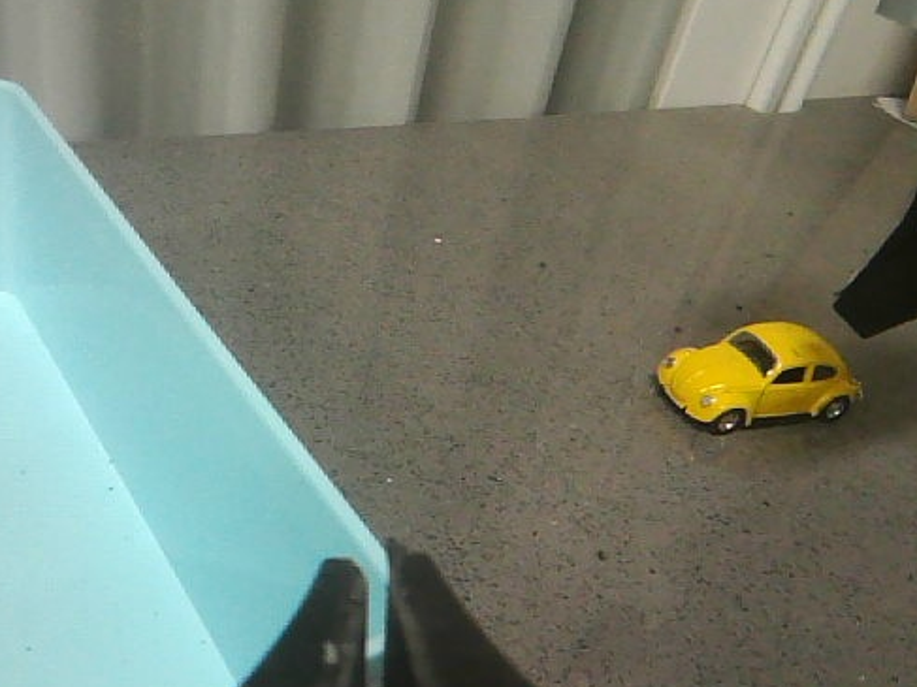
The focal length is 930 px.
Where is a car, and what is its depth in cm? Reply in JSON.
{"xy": [774, 367], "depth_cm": 46.0}
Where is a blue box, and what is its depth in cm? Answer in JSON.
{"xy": [49, 522], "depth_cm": 33.0}
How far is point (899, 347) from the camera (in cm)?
57.1
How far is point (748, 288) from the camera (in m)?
0.60
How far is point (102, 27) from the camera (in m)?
0.58
